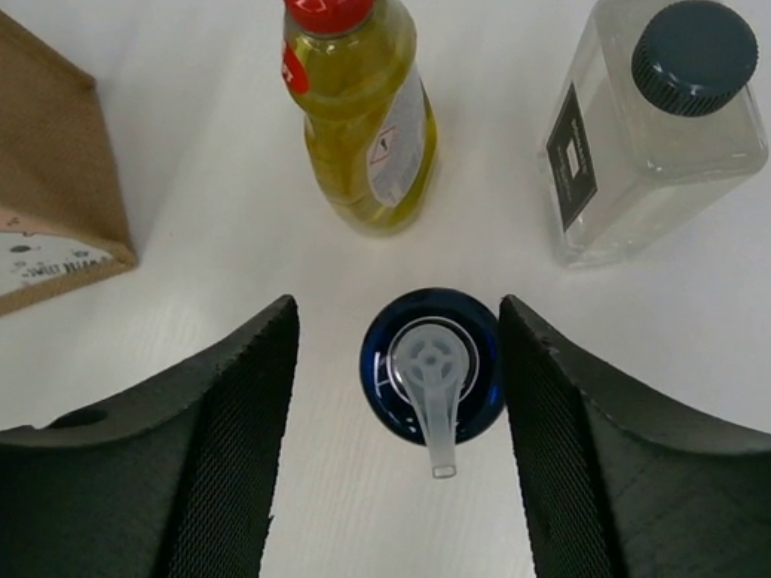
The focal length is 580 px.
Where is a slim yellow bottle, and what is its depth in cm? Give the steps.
Location: (349, 73)
Endpoints: (287, 87), (413, 60)
Size in pixels = sqrt((413 - 287)**2 + (87 - 60)**2) = 129 px
Real size ~ 4.9 cm
Depth = focal length * real size / size in pixels = 580 * 4.9 / 129 = 22.0 cm
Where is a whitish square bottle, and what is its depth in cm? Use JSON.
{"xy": [657, 132], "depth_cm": 19.1}
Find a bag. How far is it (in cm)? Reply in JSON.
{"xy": [30, 207], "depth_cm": 29.3}
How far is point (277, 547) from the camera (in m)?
0.318
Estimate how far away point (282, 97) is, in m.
0.386
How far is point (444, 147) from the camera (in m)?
0.367
